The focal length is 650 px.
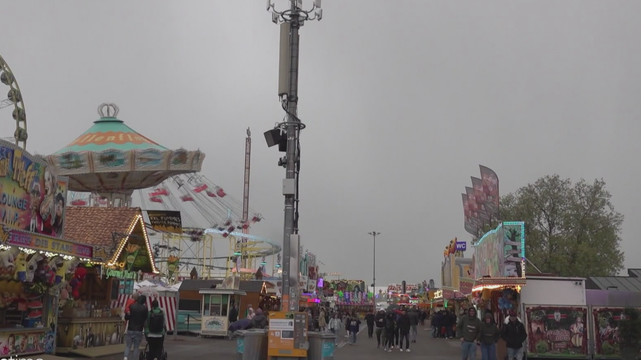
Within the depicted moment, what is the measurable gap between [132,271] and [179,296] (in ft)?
39.8

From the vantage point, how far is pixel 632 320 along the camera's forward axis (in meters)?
19.2

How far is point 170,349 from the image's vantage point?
2124cm

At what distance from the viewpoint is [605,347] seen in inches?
810

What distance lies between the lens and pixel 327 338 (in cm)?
1372

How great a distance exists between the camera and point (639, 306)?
22858 millimetres

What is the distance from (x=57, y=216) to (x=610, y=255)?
38.9 metres

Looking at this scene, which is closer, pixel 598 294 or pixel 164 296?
pixel 598 294

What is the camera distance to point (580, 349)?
20.8 m

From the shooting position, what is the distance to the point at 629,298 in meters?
24.0

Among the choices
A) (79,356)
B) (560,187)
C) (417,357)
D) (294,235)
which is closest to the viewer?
(294,235)

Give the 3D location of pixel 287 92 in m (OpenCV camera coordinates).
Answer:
(-0.75, -1.97, 14.58)

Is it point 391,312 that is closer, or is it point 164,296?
point 391,312

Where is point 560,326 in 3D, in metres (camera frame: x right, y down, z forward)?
(7.57, 4.63, 20.91)

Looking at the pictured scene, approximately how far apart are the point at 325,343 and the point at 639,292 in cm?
1627

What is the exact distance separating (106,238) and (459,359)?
38.4 feet

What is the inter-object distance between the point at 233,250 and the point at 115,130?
34921mm

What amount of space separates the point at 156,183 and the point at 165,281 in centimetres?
1109

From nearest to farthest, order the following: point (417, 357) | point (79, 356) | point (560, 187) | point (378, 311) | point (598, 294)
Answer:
point (79, 356) < point (417, 357) < point (598, 294) < point (378, 311) < point (560, 187)

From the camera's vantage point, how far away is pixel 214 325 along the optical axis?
30804 millimetres

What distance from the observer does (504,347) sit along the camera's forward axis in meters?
21.3

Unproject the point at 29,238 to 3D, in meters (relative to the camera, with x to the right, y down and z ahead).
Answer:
(-6.60, 1.34, 14.48)

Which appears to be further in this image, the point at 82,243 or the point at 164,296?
the point at 164,296
